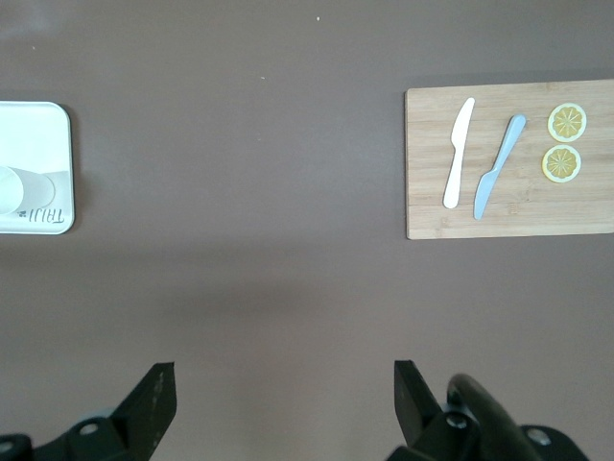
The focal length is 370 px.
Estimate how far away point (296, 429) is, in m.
0.660
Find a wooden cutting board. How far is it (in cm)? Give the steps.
Position in the image: (528, 204)
Edge pixels: (508, 84), (513, 235)
Size in the image = √((513 − 508)² + (235 − 84)²) = 151 px
Physical size ≈ 23.7 cm
Depth = focal length × physical size / size in the image = 370 × 23.7 / 151 = 58.1 cm
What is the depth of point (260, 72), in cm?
59.5
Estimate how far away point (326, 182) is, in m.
0.610
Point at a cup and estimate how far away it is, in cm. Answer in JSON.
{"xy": [26, 189], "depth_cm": 61.0}
